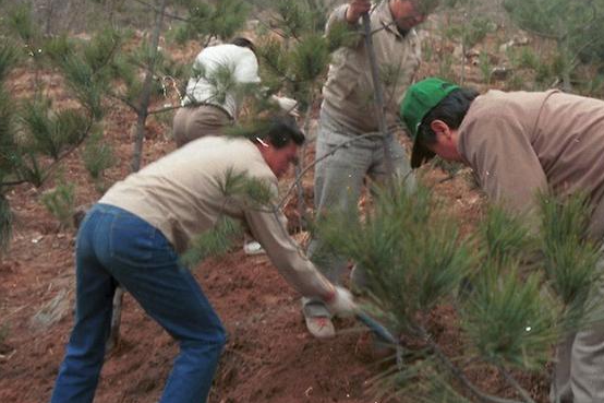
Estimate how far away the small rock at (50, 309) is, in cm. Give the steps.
Opposite edges: (30, 327), (70, 293)
Physical size ≈ 30.0 cm
Size in the image = √((70 − 30)² + (327 − 293)²) = 52 px
Focal length ≈ 700 px
Distance from the camera = focal length × physical size ÷ size in the image = 700 × 30.0 ÷ 52 = 403.8 cm
